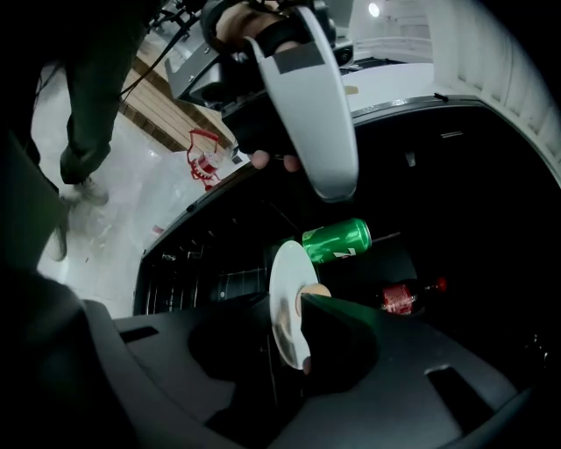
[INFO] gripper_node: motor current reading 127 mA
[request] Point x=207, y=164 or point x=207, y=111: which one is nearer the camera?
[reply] The closer one is point x=207, y=164.
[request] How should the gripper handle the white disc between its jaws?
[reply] Hold it gently but securely by its edges
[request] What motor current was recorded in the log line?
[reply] 127 mA
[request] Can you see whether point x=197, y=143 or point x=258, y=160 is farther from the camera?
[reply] Probably point x=197, y=143.
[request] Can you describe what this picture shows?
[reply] A gripper holds a white plate-like disc over a black bin containing a green can and a dark bottle with a red cap, while a person's hand holds a white and black device nearby.
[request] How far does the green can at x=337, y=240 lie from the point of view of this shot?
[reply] It's 19.7 centimeters away.
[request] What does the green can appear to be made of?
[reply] Thin metal, probably aluminium
